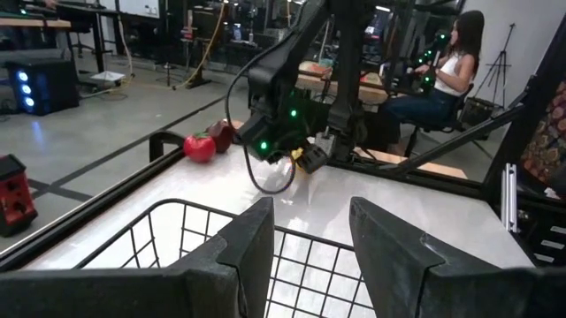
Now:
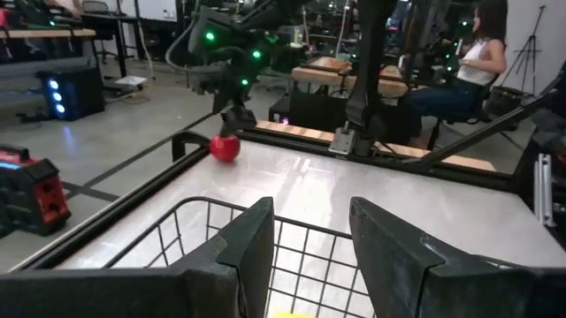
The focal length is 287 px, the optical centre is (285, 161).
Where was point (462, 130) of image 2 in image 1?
[438, 138]
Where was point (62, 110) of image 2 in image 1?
[31, 104]
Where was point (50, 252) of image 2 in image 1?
[14, 253]
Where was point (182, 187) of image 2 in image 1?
[158, 188]
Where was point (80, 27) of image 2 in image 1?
[54, 18]
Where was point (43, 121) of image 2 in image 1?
[10, 114]
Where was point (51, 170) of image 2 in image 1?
[17, 166]
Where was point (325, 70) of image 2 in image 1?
[308, 74]
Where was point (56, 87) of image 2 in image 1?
[25, 79]
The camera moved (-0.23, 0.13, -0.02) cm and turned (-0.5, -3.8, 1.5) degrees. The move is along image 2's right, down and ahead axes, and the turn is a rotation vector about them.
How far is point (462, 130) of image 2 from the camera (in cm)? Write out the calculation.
Same point in image 1: (438, 138)
Lens distortion: small
With the camera's turn undone = (438, 138) rotated by (0.5, 3.8, -1.5) degrees = (463, 130)
Disparity in x = 463 - 462 = 1 px, too small to triangulate
Depth by eye: about 297.9 cm
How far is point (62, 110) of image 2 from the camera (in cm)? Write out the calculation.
Same point in image 1: (31, 104)
Lens distortion: small
With the camera's turn undone = (31, 104) rotated by (0.5, 3.8, -1.5) degrees = (61, 111)
Disparity in x = 61 - 62 = -1 px, too small to triangulate
Depth by eye: about 276.0 cm
